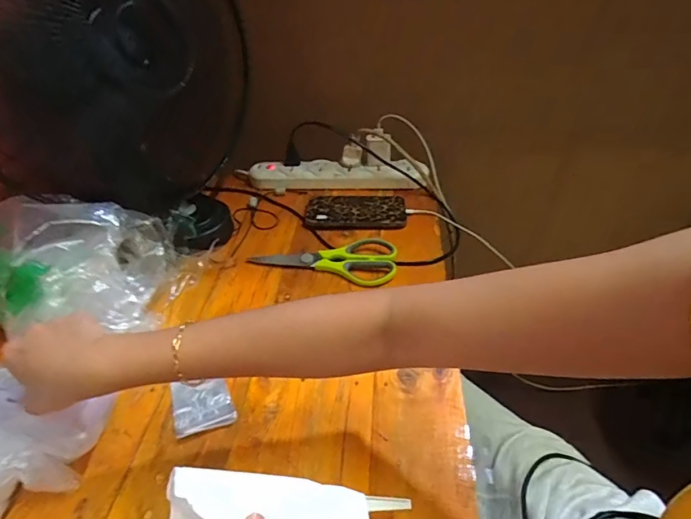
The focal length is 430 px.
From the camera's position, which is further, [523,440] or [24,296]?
[523,440]

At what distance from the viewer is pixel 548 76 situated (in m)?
0.578

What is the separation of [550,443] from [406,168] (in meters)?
0.456

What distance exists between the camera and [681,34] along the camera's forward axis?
1.653ft

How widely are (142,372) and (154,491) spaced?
0.429 feet

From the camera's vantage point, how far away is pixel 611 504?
484mm

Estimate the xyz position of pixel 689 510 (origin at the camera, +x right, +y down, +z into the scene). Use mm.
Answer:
(176, 129, 220)

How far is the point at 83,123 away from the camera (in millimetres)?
537

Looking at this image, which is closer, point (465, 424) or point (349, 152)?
point (465, 424)

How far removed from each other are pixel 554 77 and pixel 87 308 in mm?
635

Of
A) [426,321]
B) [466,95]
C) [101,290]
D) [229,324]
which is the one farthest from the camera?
[466,95]

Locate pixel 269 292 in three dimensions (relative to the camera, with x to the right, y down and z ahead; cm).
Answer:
(-9.7, 4.2, 54.6)

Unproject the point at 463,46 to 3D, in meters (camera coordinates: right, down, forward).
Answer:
(0.148, -0.267, 0.540)

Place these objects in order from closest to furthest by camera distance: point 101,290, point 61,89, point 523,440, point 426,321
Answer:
point 426,321 < point 101,290 < point 61,89 < point 523,440

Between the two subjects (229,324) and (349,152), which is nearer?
(229,324)

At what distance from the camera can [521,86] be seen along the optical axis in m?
0.620

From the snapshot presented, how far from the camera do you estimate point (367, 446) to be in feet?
1.272

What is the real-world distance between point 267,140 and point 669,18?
26.74 inches

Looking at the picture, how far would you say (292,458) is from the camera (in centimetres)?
38.4

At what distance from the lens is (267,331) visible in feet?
1.039

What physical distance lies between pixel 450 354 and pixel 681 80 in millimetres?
636

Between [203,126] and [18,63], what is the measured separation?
0.206 meters

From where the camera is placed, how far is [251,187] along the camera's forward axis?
0.750 m
